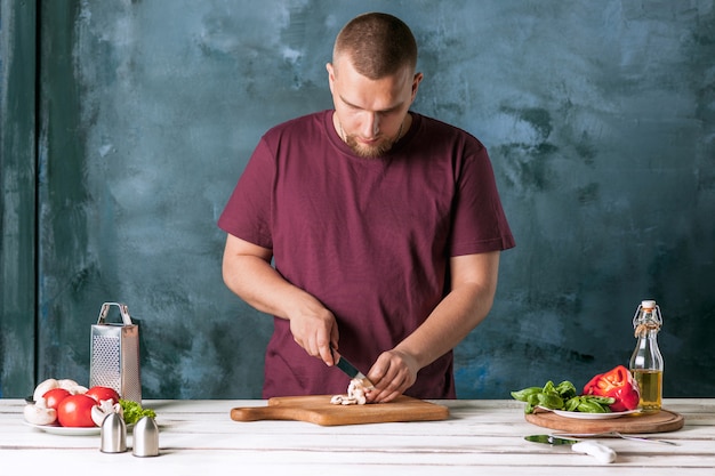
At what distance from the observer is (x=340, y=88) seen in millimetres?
2324

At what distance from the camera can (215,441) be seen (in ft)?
6.04

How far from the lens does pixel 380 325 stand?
2.49 meters

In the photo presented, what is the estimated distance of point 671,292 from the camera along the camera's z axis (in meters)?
3.97

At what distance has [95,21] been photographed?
3977mm

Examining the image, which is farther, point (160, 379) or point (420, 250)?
point (160, 379)

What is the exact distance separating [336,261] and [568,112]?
1810mm

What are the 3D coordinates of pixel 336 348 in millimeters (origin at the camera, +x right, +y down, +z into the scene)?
(-52, 275, 2355)

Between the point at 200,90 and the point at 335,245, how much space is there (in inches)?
67.9

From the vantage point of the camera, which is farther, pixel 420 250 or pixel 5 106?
pixel 5 106

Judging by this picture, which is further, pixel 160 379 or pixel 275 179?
pixel 160 379

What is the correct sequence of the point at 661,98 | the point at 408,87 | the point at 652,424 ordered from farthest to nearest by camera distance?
1. the point at 661,98
2. the point at 408,87
3. the point at 652,424

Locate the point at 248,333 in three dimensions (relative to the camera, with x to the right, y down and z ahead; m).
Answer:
(-0.46, 0.41, 4.04)

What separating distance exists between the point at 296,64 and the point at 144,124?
689 millimetres

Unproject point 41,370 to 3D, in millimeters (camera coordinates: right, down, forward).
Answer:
(-1349, 566, 4055)

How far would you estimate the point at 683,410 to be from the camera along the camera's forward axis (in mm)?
2232

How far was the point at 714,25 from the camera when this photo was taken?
154 inches

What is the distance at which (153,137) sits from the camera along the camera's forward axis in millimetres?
3998

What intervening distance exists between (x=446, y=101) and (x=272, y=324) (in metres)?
1.20

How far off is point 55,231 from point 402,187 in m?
2.06

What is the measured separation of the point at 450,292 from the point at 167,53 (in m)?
2.02

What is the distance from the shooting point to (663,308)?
13.0 ft

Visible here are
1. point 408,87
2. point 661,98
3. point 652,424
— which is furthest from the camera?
point 661,98
